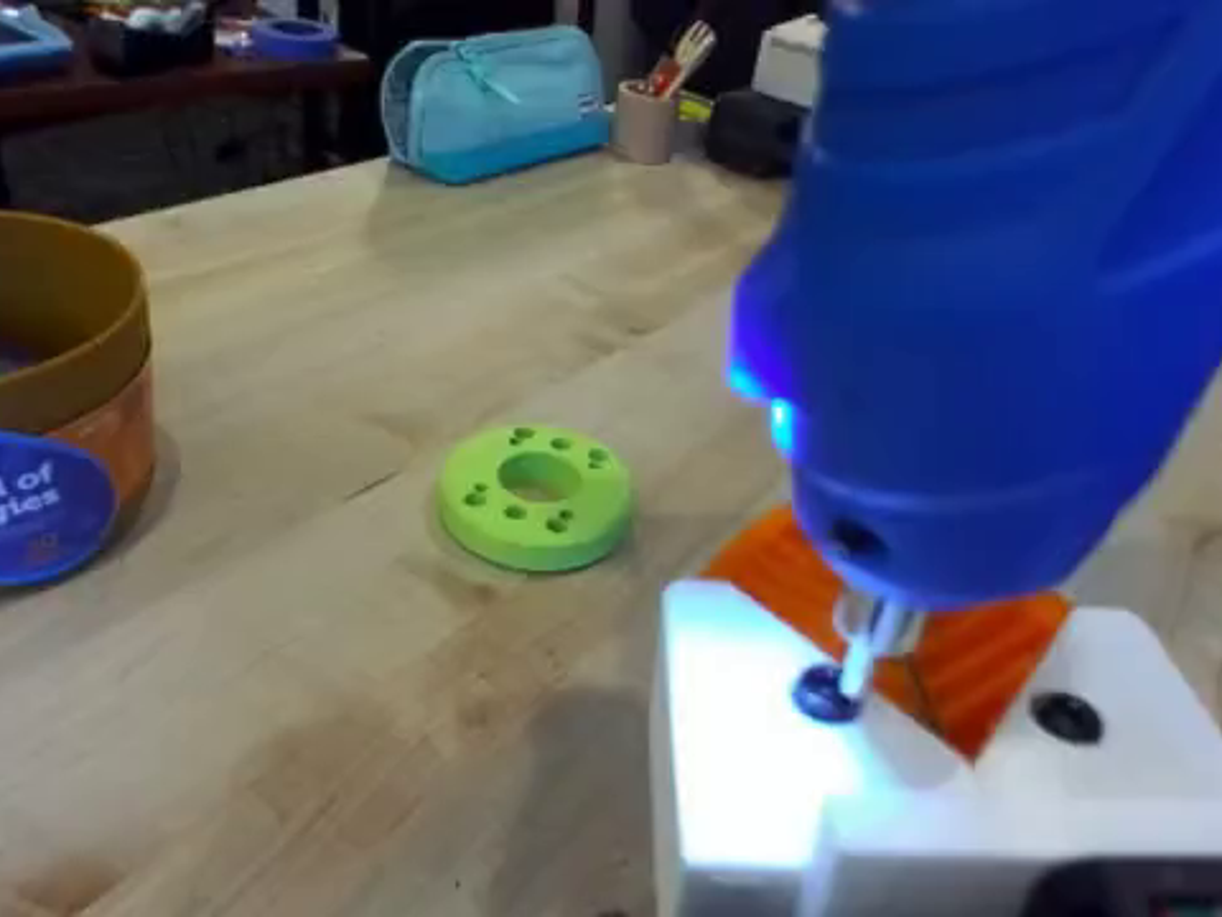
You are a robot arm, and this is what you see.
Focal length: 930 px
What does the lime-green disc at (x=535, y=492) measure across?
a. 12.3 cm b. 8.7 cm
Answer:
b
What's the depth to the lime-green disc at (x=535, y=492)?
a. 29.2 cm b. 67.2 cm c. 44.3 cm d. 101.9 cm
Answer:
c
